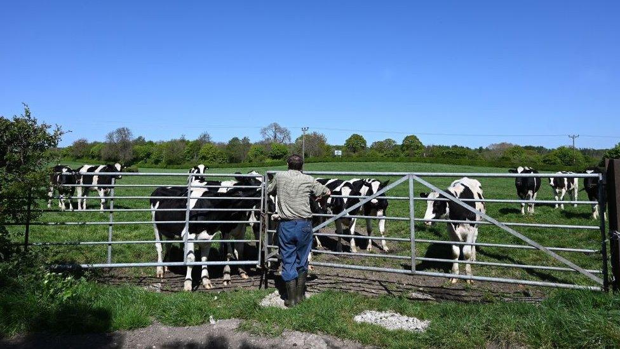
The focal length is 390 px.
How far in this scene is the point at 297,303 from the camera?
19.1 feet

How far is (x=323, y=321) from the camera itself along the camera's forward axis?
499cm

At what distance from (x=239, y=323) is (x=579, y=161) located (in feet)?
287

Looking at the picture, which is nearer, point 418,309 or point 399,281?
point 418,309

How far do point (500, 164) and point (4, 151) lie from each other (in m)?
58.4

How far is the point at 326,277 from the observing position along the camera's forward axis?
7.46m

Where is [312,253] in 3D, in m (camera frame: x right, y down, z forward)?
(0.07, 1.96, 9.64)

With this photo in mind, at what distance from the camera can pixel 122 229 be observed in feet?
41.5

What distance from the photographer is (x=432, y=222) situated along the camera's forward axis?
12812 mm

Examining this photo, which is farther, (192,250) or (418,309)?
(192,250)

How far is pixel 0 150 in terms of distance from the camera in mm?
5805

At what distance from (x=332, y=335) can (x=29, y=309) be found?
12.9ft

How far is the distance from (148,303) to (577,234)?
11657mm

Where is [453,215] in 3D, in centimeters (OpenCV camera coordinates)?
(299, 86, 811)

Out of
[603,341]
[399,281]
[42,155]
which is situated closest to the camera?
[603,341]

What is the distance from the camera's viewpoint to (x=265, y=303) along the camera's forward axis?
593 cm

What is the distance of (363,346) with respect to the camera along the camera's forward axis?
4.60 m

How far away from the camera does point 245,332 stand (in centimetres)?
490

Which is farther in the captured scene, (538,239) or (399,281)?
(538,239)

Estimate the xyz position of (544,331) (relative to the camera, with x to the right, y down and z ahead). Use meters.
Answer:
(2.65, 1.78, 4.41)

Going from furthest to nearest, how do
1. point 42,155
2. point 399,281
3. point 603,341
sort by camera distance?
1. point 399,281
2. point 42,155
3. point 603,341

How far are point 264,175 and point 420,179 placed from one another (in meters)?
2.83

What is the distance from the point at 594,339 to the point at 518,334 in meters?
0.72
